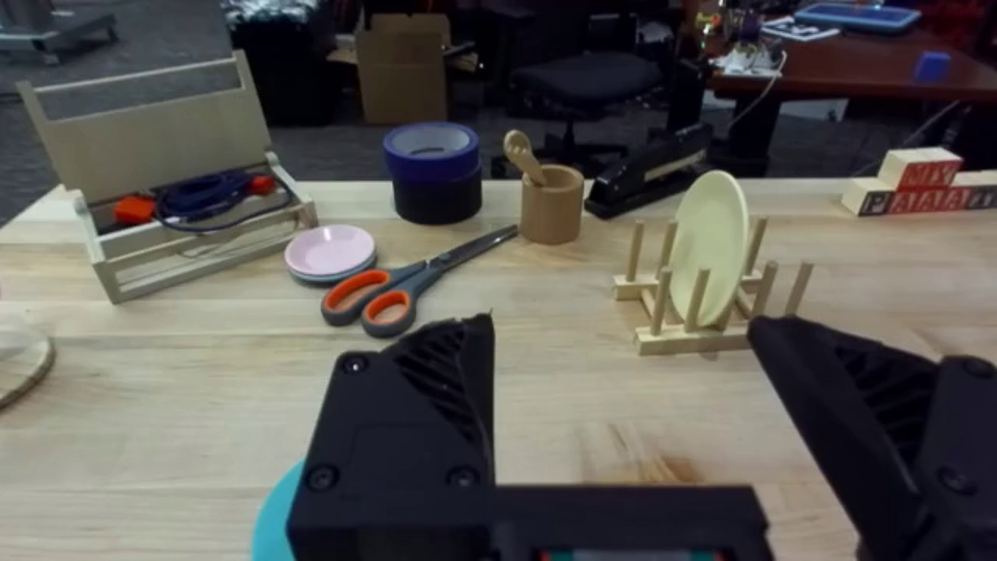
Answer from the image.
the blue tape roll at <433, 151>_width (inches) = 3.6
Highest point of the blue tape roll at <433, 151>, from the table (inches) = 3.0
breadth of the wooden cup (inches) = 2.1
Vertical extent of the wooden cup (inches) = 2.4
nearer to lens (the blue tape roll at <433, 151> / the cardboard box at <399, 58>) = blue tape roll
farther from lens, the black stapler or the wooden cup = black stapler
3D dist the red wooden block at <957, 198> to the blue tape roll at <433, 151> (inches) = 21.5
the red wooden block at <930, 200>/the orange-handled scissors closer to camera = orange-handled scissors
